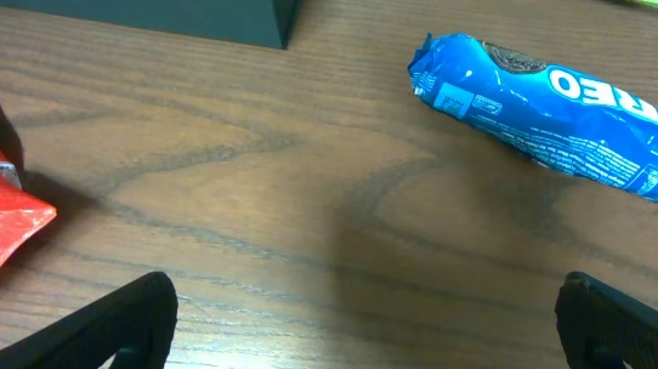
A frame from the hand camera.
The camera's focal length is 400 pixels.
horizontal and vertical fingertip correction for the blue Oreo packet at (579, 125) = 4.1 inches right and 0.3 inches up
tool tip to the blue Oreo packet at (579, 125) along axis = 4.3 inches
